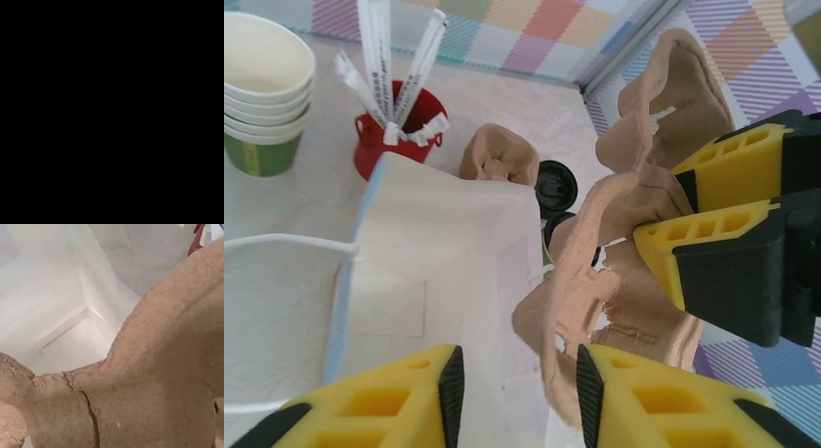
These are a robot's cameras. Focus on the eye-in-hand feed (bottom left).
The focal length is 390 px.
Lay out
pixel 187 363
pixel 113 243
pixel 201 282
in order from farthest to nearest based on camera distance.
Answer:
pixel 113 243
pixel 187 363
pixel 201 282

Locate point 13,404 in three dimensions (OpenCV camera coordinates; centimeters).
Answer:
(-1.9, 1.3, 7.5)

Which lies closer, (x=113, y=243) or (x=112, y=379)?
(x=112, y=379)

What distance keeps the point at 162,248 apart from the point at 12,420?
41.1 centimetres

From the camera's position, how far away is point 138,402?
0.245ft

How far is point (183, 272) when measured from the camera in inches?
2.56

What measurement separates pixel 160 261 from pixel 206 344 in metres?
0.40

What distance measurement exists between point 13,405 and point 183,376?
0.119 ft

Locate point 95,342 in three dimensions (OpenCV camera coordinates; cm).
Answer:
(-1.9, 0.9, 45.6)

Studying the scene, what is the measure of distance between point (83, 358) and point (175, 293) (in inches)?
15.34

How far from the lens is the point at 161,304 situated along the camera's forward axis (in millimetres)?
66

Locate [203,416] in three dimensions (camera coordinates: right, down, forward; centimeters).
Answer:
(2.2, 1.9, 9.1)

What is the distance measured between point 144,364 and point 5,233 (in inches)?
6.27

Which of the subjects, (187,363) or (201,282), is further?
(187,363)

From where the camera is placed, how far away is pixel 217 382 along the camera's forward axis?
0.310 feet

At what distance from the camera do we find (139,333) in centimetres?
6.8

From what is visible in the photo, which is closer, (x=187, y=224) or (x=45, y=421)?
(x=45, y=421)

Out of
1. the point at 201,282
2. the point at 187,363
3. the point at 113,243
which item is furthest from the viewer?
the point at 113,243

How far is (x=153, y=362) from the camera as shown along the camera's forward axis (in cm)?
7.2

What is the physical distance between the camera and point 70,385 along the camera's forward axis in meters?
0.07

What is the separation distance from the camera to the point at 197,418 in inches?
3.45

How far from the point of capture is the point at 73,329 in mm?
459

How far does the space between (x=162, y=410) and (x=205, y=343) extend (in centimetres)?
2.3
